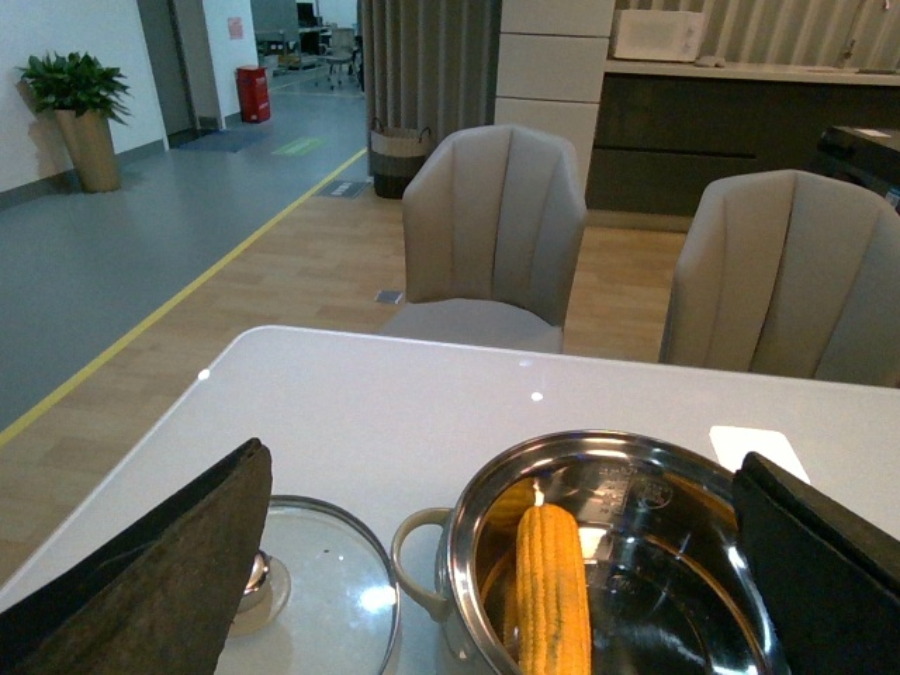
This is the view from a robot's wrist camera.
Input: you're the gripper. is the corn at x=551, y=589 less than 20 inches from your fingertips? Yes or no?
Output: yes
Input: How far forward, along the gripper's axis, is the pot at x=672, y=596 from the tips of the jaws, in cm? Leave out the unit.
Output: 19.0
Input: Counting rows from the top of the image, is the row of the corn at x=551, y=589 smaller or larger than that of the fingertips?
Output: larger
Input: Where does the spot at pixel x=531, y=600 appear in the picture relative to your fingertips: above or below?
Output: below
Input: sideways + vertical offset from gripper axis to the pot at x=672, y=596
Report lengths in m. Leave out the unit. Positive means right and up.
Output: [0.159, -0.302]
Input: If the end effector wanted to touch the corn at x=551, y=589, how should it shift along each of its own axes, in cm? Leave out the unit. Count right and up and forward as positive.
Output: [5.6, -23.6, 14.9]
